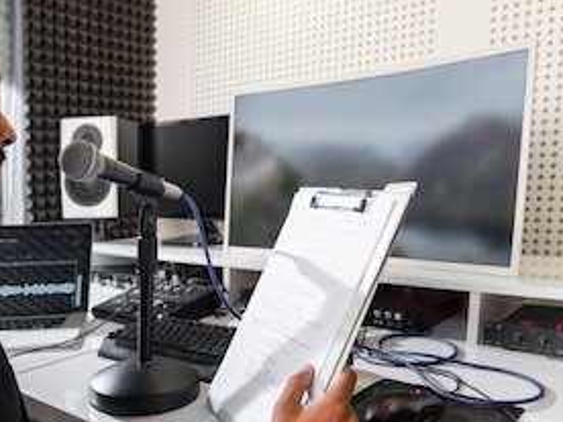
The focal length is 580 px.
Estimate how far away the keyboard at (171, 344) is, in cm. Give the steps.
Edges: (111, 331), (224, 356)
Real span across the view ≈ 22.0 cm
Apparent span = sqrt((224 - 111)^2 + (356 - 331)^2) = 116 px
Depth = focal length * real span / apparent span = 580 * 22.0 / 116 = 110.0 cm
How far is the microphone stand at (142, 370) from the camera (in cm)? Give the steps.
Edges: (154, 204), (95, 409)
Real span across the view ≈ 33.3 cm
Apparent span = sqrt((154 - 95)^2 + (409 - 204)^2) = 213 px
Depth = focal length * real span / apparent span = 580 * 33.3 / 213 = 90.7 cm
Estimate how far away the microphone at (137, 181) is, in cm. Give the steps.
Edges: (59, 164), (183, 190)
Real span across the view ≈ 16.5 cm
Apparent span = sqrt((183 - 59)^2 + (190 - 164)^2) = 127 px
Depth = focal length * real span / apparent span = 580 * 16.5 / 127 = 75.4 cm
